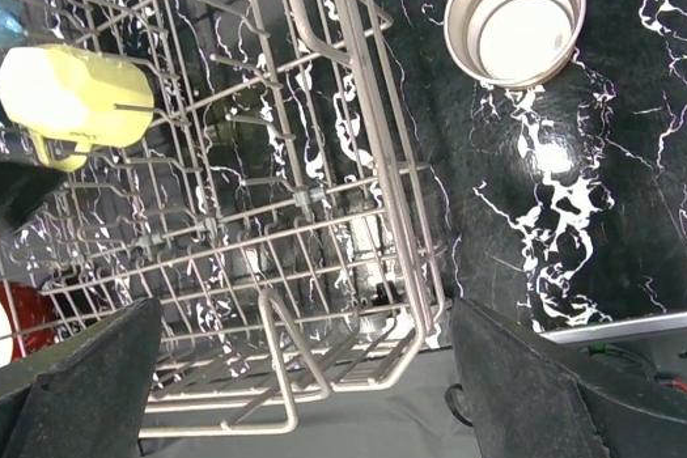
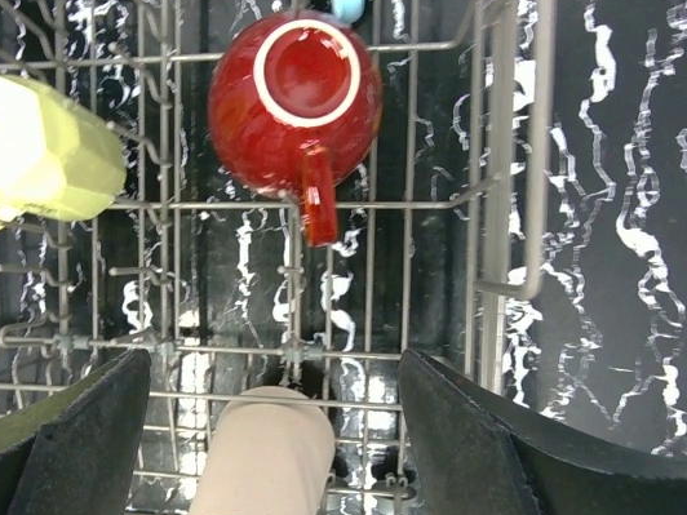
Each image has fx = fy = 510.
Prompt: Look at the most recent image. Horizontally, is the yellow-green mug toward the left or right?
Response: left

